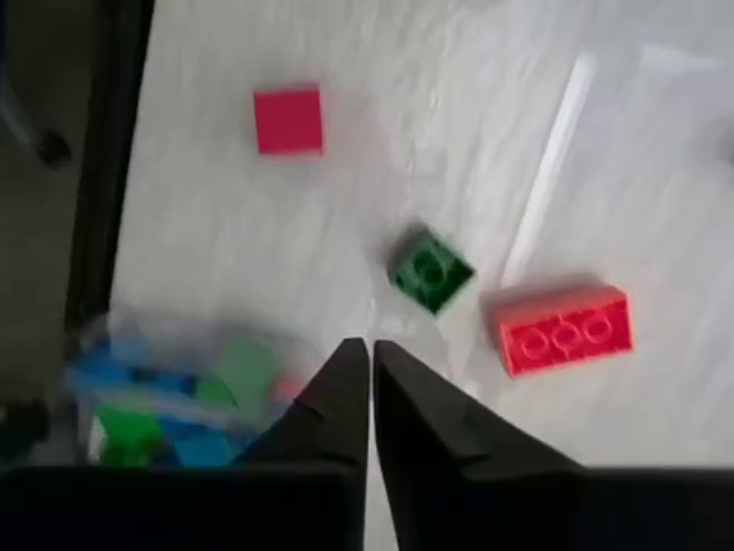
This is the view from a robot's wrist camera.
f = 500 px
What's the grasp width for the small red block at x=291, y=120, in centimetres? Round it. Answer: Approx. 3 centimetres
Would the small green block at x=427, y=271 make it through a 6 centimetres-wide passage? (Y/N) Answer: Y
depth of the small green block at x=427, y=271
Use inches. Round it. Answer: Approx. 10 inches
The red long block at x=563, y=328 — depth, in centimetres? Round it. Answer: Approx. 25 centimetres
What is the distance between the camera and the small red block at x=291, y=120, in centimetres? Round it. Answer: Approx. 23 centimetres
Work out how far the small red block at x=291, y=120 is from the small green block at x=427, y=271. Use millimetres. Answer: Approx. 101 millimetres
